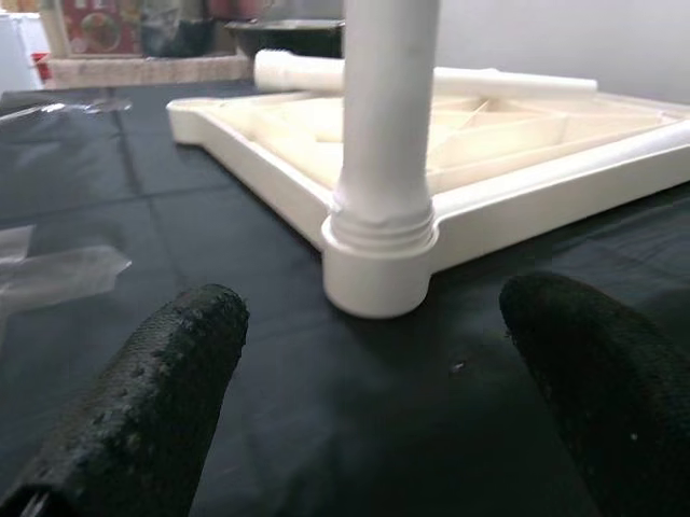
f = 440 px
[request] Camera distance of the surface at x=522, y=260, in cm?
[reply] 25.5 cm.
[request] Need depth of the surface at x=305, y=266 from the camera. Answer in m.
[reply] 0.246 m.
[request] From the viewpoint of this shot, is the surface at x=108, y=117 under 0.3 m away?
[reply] No.
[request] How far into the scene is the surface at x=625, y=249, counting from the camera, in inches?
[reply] 10.6 in.
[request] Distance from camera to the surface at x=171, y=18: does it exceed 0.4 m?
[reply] Yes.
